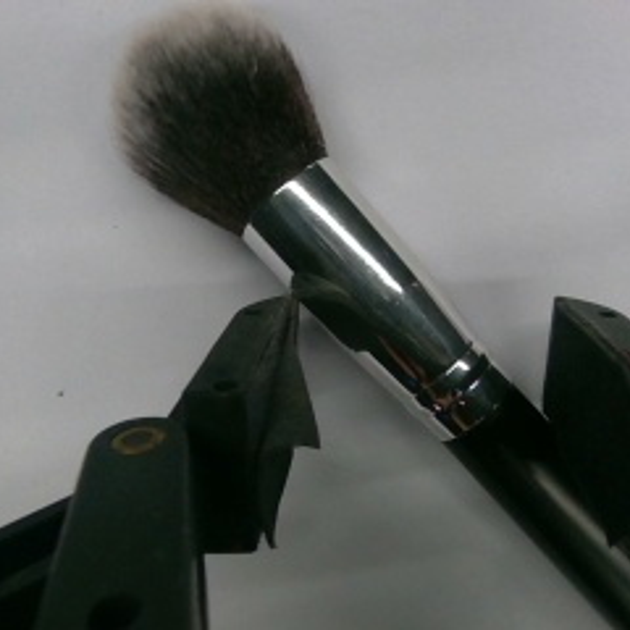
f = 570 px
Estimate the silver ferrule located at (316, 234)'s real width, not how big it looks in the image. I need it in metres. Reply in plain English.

Edge to edge, the silver ferrule located at (316, 234) spans 0.016 m.

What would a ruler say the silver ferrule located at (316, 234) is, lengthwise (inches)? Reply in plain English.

A ruler laid along the silver ferrule located at (316, 234) would read about 1.9 in.

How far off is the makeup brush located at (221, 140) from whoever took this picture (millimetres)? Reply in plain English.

The distance from the camera to the makeup brush located at (221, 140) is 89 mm.

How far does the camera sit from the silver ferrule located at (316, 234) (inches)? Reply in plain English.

The silver ferrule located at (316, 234) lies at roughly 3.7 in from the camera.

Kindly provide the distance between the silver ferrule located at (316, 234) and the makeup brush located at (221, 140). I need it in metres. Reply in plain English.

The distance separating the silver ferrule located at (316, 234) and the makeup brush located at (221, 140) is roughly 0.021 m.

